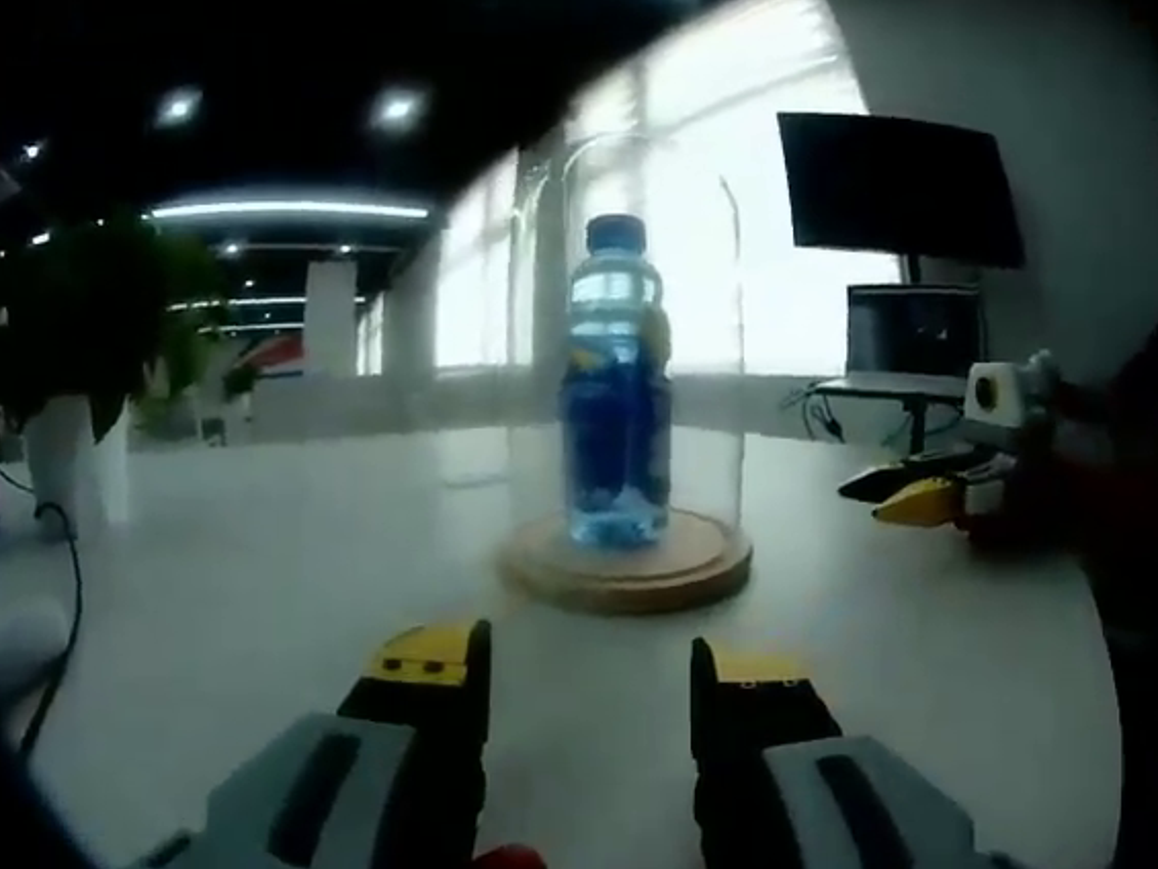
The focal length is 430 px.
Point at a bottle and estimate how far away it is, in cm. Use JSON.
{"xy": [617, 382], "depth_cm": 25.1}
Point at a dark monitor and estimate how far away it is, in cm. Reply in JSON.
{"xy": [876, 183], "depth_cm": 74.8}
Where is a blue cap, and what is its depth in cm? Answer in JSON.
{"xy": [617, 232], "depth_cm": 25.0}
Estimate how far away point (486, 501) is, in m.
0.449
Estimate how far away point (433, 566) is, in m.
0.273
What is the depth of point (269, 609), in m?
0.180
